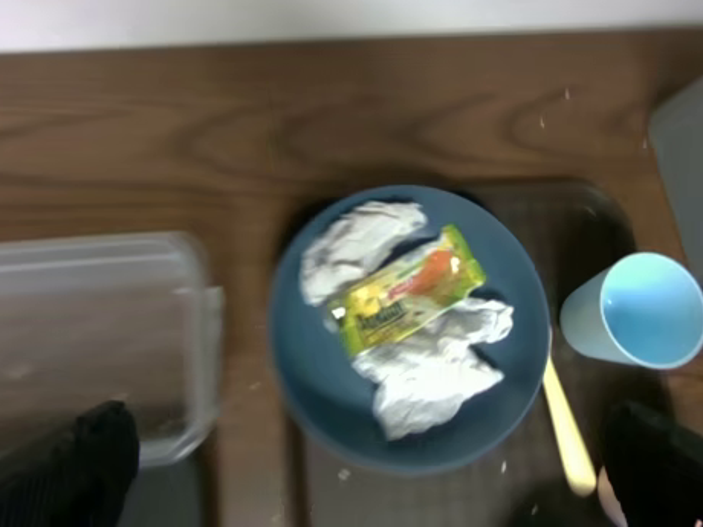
the small light blue plastic cup side-to-side offset from the gripper axis ... Right by 20.3 cm
sideways offset of the brown serving tray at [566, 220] from fingertips ... Right by 17.5 cm
